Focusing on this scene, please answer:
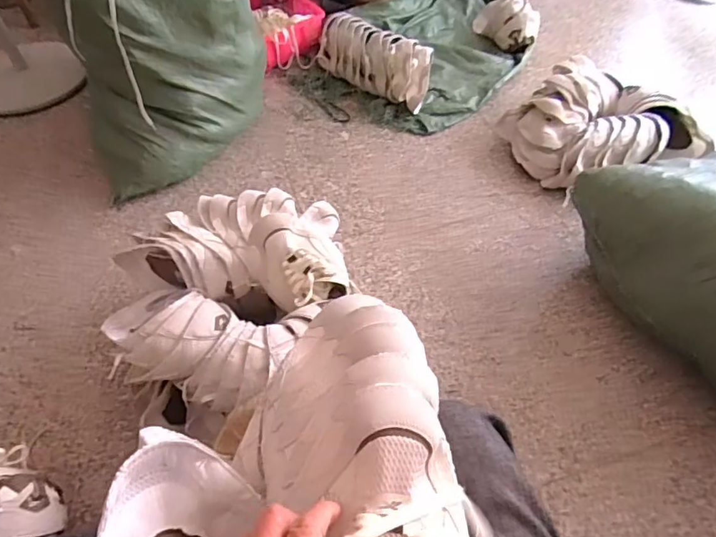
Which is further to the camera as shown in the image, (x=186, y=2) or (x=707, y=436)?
(x=186, y=2)

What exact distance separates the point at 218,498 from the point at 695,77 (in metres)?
2.083

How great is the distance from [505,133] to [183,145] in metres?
0.860

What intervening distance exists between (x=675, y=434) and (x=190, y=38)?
1.261m

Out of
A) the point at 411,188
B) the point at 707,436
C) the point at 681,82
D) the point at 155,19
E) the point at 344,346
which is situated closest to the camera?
the point at 344,346

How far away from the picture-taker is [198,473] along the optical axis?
14.48 inches

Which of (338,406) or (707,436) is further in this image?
(707,436)

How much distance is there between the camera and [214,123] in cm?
123.6

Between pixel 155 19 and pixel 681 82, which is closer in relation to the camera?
pixel 155 19

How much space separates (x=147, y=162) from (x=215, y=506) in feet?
3.351

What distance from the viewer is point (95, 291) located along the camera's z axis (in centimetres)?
107.8

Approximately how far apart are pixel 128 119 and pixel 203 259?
0.544 m

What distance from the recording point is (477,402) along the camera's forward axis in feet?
3.136

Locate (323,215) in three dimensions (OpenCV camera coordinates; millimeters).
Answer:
(-64, -98, 915)

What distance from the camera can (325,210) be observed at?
0.924 metres

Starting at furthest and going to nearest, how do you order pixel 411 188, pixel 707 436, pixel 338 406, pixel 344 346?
pixel 411 188
pixel 707 436
pixel 344 346
pixel 338 406

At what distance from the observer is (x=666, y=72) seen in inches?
69.94

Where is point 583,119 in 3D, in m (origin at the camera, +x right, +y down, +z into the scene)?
(0.594, -0.392, 1.322)

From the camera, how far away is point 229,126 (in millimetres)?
1278

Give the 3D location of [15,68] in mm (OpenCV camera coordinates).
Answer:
(-1010, -589, 1465)

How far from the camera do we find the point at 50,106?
1395 millimetres

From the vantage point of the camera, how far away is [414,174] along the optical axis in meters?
1.352

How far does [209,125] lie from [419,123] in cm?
59.1
